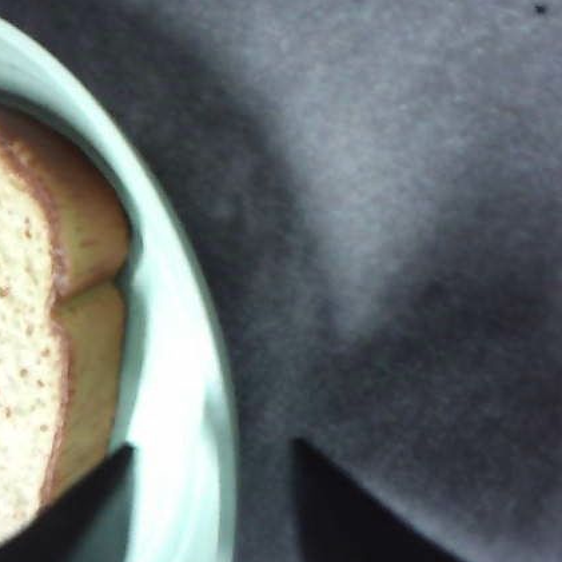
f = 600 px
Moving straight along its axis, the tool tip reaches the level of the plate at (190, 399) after 14 millimeters.
